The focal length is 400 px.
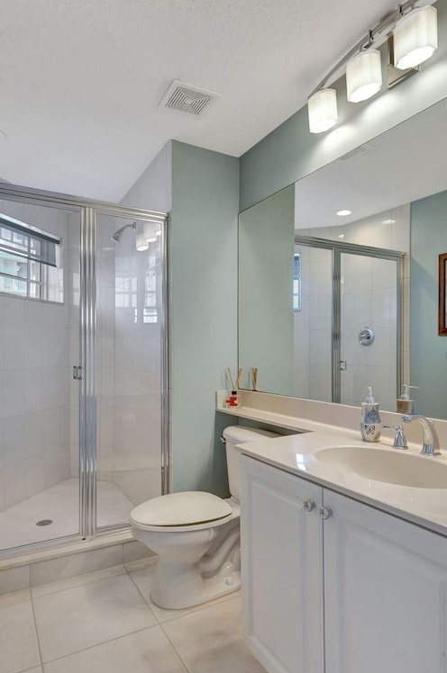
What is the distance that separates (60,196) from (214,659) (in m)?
2.27

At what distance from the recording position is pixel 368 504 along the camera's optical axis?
0.93 m

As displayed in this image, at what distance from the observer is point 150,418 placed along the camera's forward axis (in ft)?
8.13

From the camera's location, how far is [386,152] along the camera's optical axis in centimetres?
169

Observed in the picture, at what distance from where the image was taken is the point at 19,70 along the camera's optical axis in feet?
5.86

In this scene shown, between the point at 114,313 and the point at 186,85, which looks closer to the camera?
the point at 186,85

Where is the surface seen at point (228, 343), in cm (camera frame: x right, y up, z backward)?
(3, -5, -252)

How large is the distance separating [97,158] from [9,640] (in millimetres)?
2585

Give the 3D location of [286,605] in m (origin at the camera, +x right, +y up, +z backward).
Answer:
(0.19, -0.82, -1.16)

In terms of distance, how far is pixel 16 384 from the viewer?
2616mm

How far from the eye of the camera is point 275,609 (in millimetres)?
1211

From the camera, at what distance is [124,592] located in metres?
1.88

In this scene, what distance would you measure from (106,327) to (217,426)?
2.98ft

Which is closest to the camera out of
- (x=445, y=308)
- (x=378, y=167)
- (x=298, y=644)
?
(x=298, y=644)

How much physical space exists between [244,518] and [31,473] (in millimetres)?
1925

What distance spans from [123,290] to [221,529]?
60.0 inches

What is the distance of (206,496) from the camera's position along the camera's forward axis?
80.1 inches

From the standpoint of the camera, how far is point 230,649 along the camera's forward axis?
150 cm

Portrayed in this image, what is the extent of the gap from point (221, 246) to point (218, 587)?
6.20ft

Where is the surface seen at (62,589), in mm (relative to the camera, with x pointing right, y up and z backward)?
(-806, -1274, -1906)

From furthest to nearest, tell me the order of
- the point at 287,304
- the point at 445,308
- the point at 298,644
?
the point at 287,304 → the point at 445,308 → the point at 298,644

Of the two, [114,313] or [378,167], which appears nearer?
[378,167]

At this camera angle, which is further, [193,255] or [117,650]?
[193,255]
